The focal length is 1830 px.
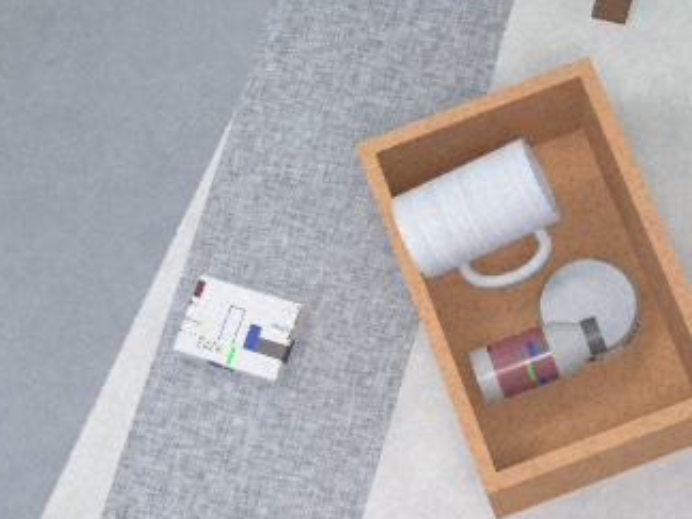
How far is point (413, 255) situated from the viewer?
1.411m

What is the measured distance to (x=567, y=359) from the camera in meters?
1.425

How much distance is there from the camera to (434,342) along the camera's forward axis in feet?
4.589

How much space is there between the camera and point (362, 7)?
1622mm

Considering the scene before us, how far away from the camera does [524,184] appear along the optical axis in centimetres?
138.6

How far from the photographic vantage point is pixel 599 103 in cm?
143.7

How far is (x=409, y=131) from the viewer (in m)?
1.452

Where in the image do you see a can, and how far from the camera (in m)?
(596,297), 1.475 m

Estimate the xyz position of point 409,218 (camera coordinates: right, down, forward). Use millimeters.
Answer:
(49, -31, 1410)

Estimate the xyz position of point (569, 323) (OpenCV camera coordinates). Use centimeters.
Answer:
(17.6, 5.1, 144.0)

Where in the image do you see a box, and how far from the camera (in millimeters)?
[240, 332], 1519 millimeters

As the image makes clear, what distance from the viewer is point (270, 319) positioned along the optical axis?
151.9 cm

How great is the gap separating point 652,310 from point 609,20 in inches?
10.39
